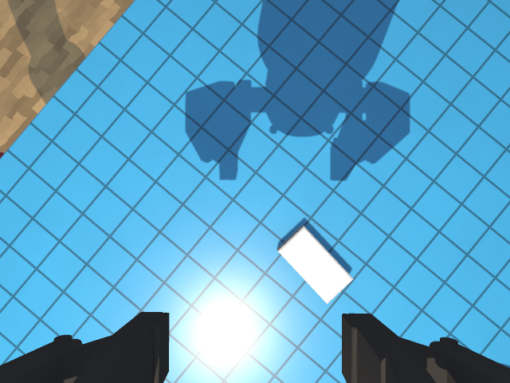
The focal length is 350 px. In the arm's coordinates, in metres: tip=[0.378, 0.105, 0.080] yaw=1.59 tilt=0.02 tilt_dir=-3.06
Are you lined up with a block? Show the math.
Block: at (315, 264)
Where the gripper would land: (256, 264)
Error right in the image ≈ 0.046 m
Error up in the image ≈ 0.003 m
Image right, in the arm's axes = (cos(yaw), sin(yaw)) = (cos(1.59), sin(1.59)) = (-0.019, 1.000)
Image up, in the arm's axes = (-sin(yaw), cos(yaw)) = (-1.000, -0.019)
Move = error right · image right + error up · image up = 0.046 · (-0.019, 1.000) + 0.003 · (-1.000, -0.019) = (-0.004, 0.046) m
Target = tip + move = (0.378, 0.105) + (-0.004, 0.046) = (0.374, 0.151) m
Distance to move = √((-0.004)² + 0.046²) = 0.046 m
Lined up (within 0.02 m)? 0.046 ≥ 0.02, so no
